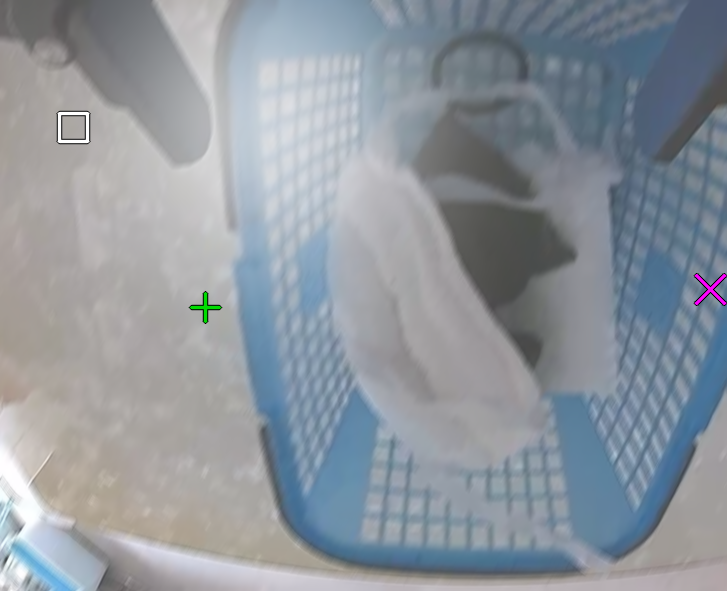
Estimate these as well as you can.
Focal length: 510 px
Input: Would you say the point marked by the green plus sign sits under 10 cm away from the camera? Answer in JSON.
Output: {"result": false}
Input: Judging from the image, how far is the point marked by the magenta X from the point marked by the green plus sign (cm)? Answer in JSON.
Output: {"result_cm": 28.8}
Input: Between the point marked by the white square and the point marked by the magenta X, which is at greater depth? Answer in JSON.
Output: {"result": "point marked by the white square"}
